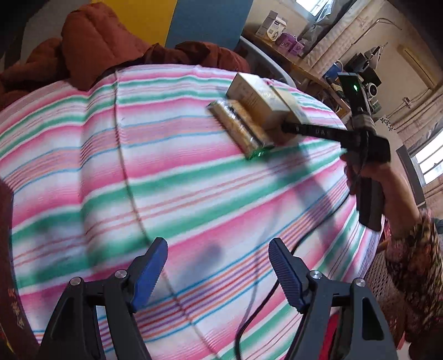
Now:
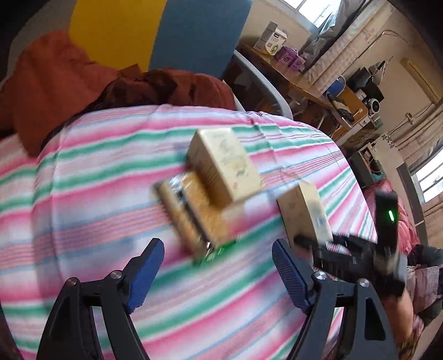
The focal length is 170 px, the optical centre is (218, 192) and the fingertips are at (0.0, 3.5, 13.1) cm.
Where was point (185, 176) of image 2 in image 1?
[231, 101]
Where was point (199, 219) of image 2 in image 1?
[248, 125]
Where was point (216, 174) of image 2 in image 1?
[255, 99]
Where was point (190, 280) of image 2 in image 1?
[244, 170]
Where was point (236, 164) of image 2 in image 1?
[269, 94]
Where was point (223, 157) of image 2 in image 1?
[259, 89]
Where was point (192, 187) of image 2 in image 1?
[238, 107]
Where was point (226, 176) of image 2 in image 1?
[264, 98]
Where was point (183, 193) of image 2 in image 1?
[233, 108]
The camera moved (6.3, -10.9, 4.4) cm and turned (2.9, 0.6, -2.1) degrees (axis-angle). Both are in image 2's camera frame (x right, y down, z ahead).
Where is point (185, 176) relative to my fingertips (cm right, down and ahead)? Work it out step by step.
In image 1: (231, 101)
Lens distortion: too large to triangulate
Estimated depth ≈ 19.8 cm
Right of the camera = (x - centre x) × depth / focal length = (185 - 218) × 19.8 / 170 = -3.8 cm
Down from the camera = (y - centre y) × depth / focal length = (176 - 192) × 19.8 / 170 = -1.9 cm
From the fingertips = (right, down, depth) - fingertips = (-3.8, -1.9, 19.8) - (0.0, 3.5, 13.1) = (-3.8, -5.4, 6.7) cm
Between the fingers? no
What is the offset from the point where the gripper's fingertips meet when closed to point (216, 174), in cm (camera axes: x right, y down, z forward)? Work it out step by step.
In image 1: (255, 99)
Lens distortion: too large to triangulate
Estimated depth ≈ 19.0 cm
Right of the camera = (x - centre x) × depth / focal length = (216 - 218) × 19.0 / 170 = -0.2 cm
Down from the camera = (y - centre y) × depth / focal length = (174 - 192) × 19.0 / 170 = -2.0 cm
From the fingertips = (right, down, depth) - fingertips = (-0.2, -2.0, 19.0) - (0.0, 3.5, 13.1) = (-0.2, -5.5, 5.9) cm
Between the fingers? no
